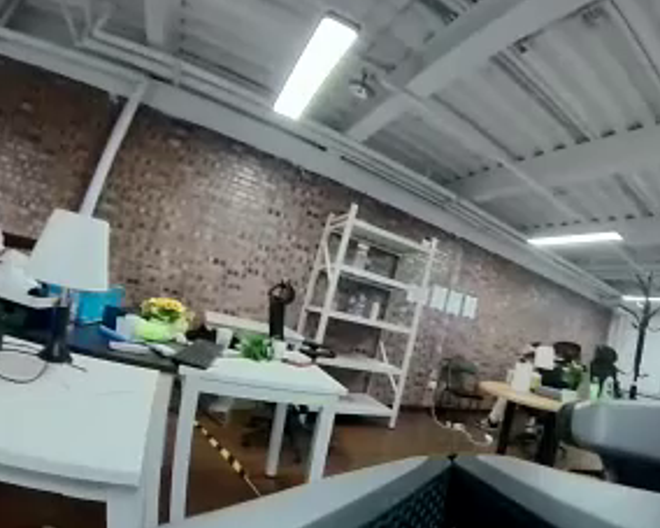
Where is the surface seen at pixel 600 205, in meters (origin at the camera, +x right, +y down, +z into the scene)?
(3.183, -0.774, 3.374)

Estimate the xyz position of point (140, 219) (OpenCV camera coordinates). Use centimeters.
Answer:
(-171.6, -39.8, 320.9)

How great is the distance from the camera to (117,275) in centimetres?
311.9

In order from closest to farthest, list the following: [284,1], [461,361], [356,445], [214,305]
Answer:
1. [284,1]
2. [356,445]
3. [214,305]
4. [461,361]

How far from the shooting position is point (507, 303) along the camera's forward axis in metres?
4.733

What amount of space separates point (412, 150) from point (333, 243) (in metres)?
1.381

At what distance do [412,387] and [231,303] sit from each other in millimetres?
2334

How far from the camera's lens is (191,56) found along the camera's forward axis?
333.5cm

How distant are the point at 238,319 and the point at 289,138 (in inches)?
74.03

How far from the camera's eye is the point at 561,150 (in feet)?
8.949

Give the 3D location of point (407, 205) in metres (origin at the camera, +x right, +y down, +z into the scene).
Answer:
(0.911, -0.713, 4.162)

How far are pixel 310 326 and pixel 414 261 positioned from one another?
1476 millimetres

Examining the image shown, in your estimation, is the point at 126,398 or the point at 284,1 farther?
the point at 284,1

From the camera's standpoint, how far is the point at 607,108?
2.015 m

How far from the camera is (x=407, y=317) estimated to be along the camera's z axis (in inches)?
160.39

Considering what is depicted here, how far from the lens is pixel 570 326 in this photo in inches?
206.00

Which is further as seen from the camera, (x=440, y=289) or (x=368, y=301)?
(x=440, y=289)

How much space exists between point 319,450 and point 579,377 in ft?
5.916

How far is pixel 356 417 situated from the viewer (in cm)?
345.8

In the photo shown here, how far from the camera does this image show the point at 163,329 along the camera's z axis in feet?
4.917

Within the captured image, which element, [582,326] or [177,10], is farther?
[582,326]

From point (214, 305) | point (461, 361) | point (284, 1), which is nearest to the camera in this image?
point (284, 1)

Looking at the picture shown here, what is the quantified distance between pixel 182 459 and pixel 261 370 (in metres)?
0.435
